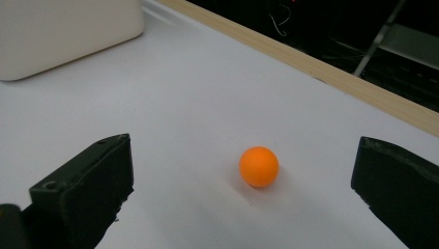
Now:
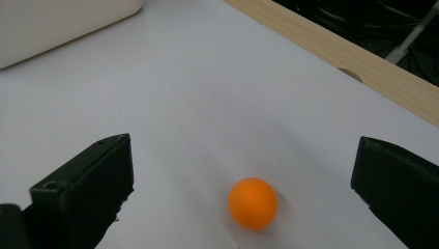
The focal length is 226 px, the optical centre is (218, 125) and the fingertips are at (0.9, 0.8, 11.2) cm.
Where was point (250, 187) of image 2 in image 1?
[257, 152]
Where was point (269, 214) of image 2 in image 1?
[273, 173]
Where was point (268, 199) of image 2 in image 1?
[272, 161]
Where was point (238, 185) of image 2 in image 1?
[247, 152]
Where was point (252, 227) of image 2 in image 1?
[260, 184]
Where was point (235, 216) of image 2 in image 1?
[245, 175]
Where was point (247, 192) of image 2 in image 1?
[256, 156]
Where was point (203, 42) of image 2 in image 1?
[199, 57]
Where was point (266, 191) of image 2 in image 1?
[270, 155]
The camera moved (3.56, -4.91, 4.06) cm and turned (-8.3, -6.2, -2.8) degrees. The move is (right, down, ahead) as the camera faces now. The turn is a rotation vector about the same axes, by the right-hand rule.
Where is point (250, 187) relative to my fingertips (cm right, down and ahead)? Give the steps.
Same point in image 1: (257, 152)
Lens distortion: small
Corrected for the turn = (257, 152) rotated by (8.3, 6.2, 2.8) degrees = (282, 122)
Disparity in y = 122 - 187 = -65 px
Pixels from centre = 122 - 125 = -3 px
Depth = (focal length * move down - pixels from centre * move ahead) / disparity = (226 * (-4.91) - (-3) * 4.06) / (-65) = (-1109.66 - (-12.18)) / (-65) = -1097.48 / (-65) = 16.9 cm
Right of the camera = (x - centre x) * depth / focal length = (250 - 218) * 16.9 / 226 = 2.4 cm
Down from the camera = (y - centre y) * depth / focal length = (187 - 125) * 16.9 / 226 = 4.6 cm
Offset = (right, down, depth) - fingertips = (2.4, 4.6, 16.9) - (0.9, 0.8, 11.2) = (1.5, 3.8, 5.7) cm
Between the fingers? no
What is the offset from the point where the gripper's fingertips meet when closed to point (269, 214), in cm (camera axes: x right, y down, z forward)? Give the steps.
Same point in image 1: (273, 173)
Lens distortion: small
Corrected for the turn = (273, 173) rotated by (8.3, 6.2, 2.8) degrees = (297, 144)
Disparity in y = 144 - 214 = -70 px
Pixels from centre = 144 - 125 = 19 px
Depth = (focal length * move down - pixels from centre * move ahead) / disparity = (226 * (-4.91) - 19 * 4.06) / (-70) = (-1109.66 - 77.14) / (-70) = -1186.8 / (-70) = 17.0 cm
Right of the camera = (x - centre x) * depth / focal length = (269 - 218) * 17.0 / 226 = 3.8 cm
Down from the camera = (y - centre y) * depth / focal length = (214 - 125) * 17.0 / 226 = 6.7 cm
Offset = (right, down, depth) - fingertips = (3.8, 6.7, 17.0) - (0.9, 0.8, 11.2) = (2.9, 5.9, 5.8) cm
Between the fingers? no
